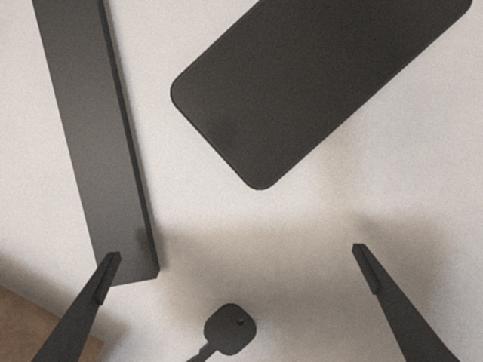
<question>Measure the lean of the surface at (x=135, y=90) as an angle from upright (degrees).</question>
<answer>90</answer>
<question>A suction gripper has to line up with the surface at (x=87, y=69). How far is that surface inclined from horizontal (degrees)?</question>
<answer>0</answer>
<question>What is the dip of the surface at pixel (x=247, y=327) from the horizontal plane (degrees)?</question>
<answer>1</answer>
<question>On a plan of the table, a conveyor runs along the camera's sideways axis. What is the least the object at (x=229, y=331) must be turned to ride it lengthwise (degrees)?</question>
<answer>43</answer>
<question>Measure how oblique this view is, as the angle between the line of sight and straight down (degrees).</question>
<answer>9</answer>
